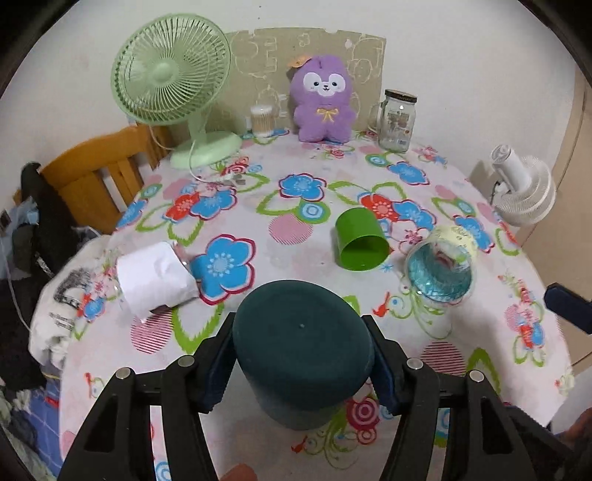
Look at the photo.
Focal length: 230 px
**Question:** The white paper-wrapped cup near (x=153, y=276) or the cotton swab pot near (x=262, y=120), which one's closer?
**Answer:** the white paper-wrapped cup

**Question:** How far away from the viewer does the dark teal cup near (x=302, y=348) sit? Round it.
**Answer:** 0.08 m

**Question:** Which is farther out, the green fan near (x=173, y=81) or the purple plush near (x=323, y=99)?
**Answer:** the purple plush

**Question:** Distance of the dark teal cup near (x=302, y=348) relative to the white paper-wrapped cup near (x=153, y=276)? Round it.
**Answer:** 0.15 m

